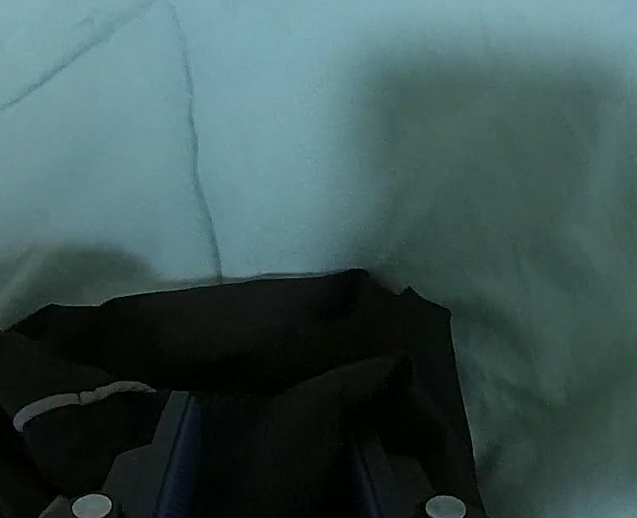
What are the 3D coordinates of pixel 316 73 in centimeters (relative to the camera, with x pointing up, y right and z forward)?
(5.6, 0.0, 15.3)

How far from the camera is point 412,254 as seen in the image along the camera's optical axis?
0.147 metres

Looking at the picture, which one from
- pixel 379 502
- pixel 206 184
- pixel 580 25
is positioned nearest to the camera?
pixel 379 502

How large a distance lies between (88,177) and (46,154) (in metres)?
0.030

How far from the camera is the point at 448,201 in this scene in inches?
5.69

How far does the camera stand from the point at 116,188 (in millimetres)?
178

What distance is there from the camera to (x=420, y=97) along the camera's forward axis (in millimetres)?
144

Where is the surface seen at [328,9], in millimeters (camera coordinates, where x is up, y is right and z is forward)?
(79, 5, 153)

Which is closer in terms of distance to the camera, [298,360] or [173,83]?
[298,360]

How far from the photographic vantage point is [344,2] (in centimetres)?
15.1

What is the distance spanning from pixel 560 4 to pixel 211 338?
5.69 inches

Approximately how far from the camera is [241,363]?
0.477 feet

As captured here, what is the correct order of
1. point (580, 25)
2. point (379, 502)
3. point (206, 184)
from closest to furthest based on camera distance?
point (379, 502) → point (580, 25) → point (206, 184)

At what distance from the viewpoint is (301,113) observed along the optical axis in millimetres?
154

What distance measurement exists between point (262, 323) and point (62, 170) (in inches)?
4.28

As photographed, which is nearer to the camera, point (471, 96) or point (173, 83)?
point (471, 96)

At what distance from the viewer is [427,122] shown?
0.473 feet

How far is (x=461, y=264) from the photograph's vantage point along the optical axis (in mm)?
144

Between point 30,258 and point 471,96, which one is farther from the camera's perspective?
point 30,258

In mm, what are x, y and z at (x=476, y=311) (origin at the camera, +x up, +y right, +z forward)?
(-14, 44, 142)

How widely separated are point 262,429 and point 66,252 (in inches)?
4.58

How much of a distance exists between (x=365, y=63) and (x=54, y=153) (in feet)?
0.426

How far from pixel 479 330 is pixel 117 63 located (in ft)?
0.535
